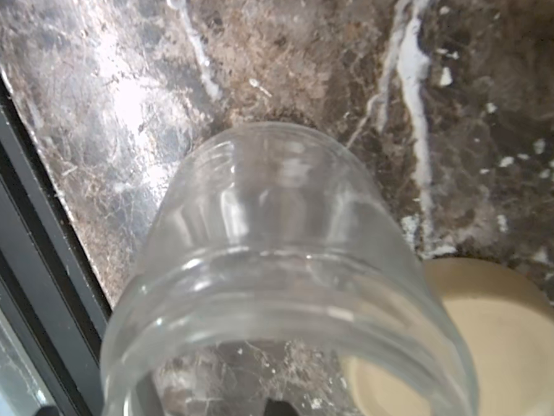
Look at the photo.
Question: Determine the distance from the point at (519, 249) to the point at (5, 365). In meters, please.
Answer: The distance is about 0.256 meters.

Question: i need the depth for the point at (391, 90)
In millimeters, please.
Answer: Close to 164 millimeters.

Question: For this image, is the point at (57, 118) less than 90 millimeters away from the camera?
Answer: no

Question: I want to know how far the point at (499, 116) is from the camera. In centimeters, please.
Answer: That's 17.2 centimeters.

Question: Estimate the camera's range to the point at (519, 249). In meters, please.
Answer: Maybe 0.196 meters.

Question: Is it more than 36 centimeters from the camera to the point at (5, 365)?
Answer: no

